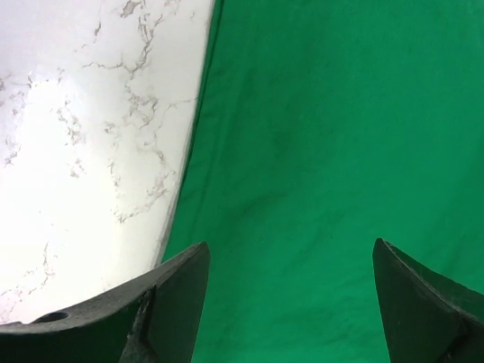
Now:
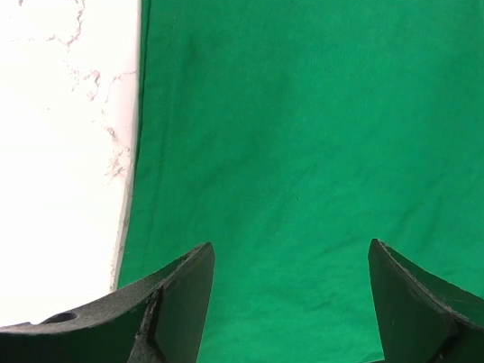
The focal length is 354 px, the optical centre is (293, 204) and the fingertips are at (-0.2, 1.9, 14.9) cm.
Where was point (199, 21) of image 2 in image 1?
[261, 56]
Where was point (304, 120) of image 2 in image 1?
[353, 162]
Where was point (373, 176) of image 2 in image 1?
[408, 220]
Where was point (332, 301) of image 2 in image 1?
[349, 333]
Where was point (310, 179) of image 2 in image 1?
[348, 220]
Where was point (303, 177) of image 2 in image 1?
[341, 217]
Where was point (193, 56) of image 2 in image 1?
[250, 90]
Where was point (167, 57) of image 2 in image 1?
[225, 89]
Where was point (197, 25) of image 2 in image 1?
[258, 61]
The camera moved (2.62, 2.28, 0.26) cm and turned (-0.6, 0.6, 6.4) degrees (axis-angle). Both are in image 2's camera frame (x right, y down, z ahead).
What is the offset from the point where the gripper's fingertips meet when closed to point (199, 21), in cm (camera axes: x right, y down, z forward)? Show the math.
In image 1: (261, 56)
Lens distortion: small
Corrected for the turn = (261, 56) rotated by (0.6, -0.6, -6.4) degrees = (241, 56)
Parallax in x = 241 - 199 = 42 px
Pixels from centre = 241 - 293 = -52 px
Depth = (focal length * move right - pixels from centre * move ahead) / parallax = (354 * 2.62 - (-52) * 0.26) / 42 = (927.48 - (-13.52)) / 42 = 941 / 42 = 22.4 cm
Right of the camera = (x - centre x) * depth / focal length = (199 - 293) * 22.4 / 354 = -5.9 cm
Down from the camera = (y - centre y) * depth / focal length = (21 - 204) * 22.4 / 354 = -11.6 cm
From the fingertips = (right, down, depth) - fingertips = (-5.9, -11.6, 22.4) - (-0.2, 1.9, 14.9) = (-5.7, -13.5, 7.5) cm
Between the fingers? no
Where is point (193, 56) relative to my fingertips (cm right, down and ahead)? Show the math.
In image 1: (250, 90)
Lens distortion: small
Corrected for the turn = (250, 90) rotated by (0.6, -0.6, -6.4) degrees = (233, 91)
Parallax in x = 233 - 193 = 40 px
Pixels from centre = 233 - 293 = -60 px
Depth = (focal length * move right - pixels from centre * move ahead) / parallax = (354 * 2.62 - (-60) * 0.26) / 40 = (927.48 - (-15.6)) / 40 = 943.08 / 40 = 23.6 cm
Right of the camera = (x - centre x) * depth / focal length = (193 - 293) * 23.6 / 354 = -6.7 cm
Down from the camera = (y - centre y) * depth / focal length = (56 - 204) * 23.6 / 354 = -9.9 cm
From the fingertips = (right, down, depth) - fingertips = (-6.7, -9.9, 23.6) - (-0.2, 1.9, 14.9) = (-6.5, -11.8, 8.7) cm
Between the fingers? no
